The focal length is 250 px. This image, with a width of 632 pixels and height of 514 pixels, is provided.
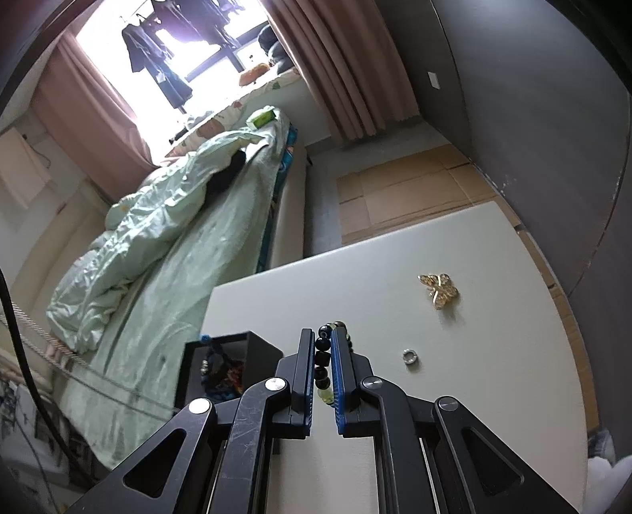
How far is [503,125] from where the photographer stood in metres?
0.521

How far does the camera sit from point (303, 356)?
93 mm

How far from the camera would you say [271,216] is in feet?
2.533

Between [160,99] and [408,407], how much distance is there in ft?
9.159

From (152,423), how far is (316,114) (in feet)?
5.516

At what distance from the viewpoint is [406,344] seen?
19.7cm

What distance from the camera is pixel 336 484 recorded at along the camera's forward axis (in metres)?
0.137

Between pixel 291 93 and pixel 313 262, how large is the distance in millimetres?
1450

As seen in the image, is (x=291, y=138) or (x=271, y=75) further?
(x=271, y=75)

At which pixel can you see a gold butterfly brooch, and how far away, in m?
[439, 290], 0.207 m

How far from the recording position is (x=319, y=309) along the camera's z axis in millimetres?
266

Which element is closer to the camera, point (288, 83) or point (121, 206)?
point (121, 206)

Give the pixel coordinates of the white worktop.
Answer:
[486, 375]

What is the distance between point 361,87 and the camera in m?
1.164

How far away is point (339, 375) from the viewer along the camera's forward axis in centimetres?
8.1

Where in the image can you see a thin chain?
(46, 335)

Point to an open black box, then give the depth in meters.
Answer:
(225, 366), 0.234 meters

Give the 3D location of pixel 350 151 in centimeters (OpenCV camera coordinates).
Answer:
(21.6, -67.1, 146.0)

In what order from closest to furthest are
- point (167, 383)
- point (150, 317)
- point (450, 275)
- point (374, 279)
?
point (450, 275) < point (374, 279) < point (167, 383) < point (150, 317)

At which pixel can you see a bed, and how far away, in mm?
[165,278], 522 mm

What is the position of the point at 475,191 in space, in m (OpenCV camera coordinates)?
(0.630, -0.273, 0.810)

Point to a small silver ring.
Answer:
(410, 357)

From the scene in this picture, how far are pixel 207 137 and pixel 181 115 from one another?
3.749ft
